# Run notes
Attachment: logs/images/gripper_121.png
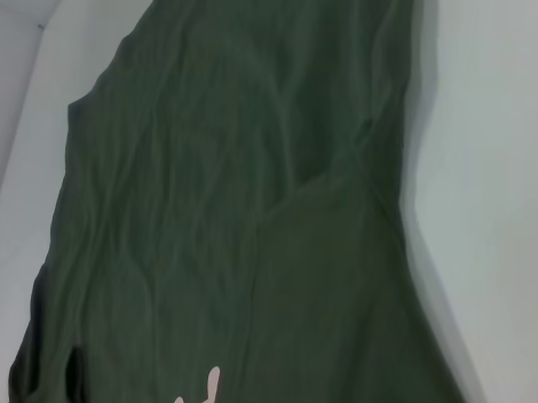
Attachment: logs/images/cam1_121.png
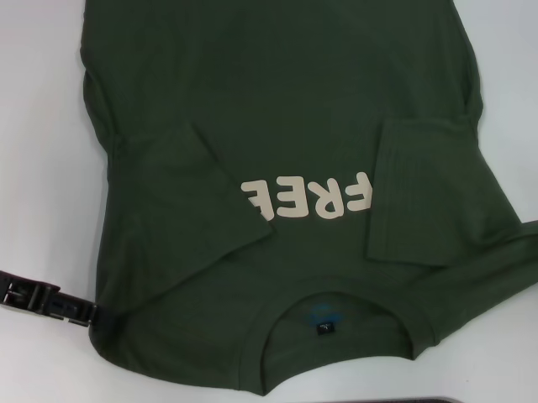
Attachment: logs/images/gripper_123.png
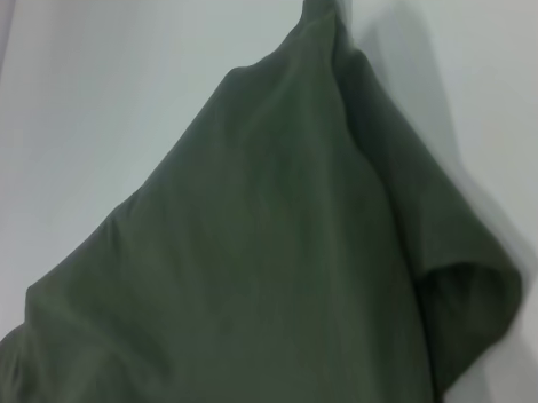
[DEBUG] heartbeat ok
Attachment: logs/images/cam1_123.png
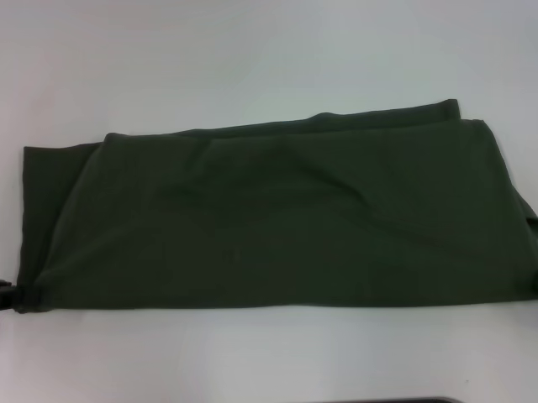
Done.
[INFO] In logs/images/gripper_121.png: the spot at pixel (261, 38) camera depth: 49.0 cm
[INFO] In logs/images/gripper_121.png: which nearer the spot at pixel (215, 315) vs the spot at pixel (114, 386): the spot at pixel (215, 315)
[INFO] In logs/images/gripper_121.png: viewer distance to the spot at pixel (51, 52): 121.1 cm
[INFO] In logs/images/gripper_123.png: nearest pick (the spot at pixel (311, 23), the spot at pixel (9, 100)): the spot at pixel (311, 23)
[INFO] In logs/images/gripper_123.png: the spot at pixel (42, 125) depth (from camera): 84.3 cm
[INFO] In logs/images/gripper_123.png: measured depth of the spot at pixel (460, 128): 25.2 cm
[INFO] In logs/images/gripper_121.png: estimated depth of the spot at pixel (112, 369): 49.3 cm
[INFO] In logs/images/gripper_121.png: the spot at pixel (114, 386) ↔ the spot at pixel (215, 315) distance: 12.9 cm
